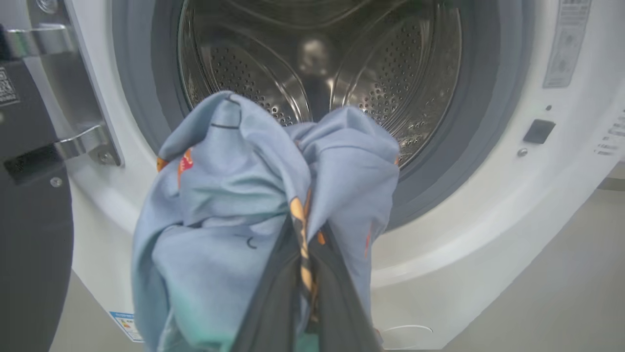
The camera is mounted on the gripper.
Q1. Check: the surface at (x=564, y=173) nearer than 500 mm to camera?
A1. Yep.

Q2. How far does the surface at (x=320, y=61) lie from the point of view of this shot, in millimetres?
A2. About 497 mm.

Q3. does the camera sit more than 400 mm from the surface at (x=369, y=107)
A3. Yep.

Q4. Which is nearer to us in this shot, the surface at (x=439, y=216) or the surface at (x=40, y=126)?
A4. The surface at (x=40, y=126).

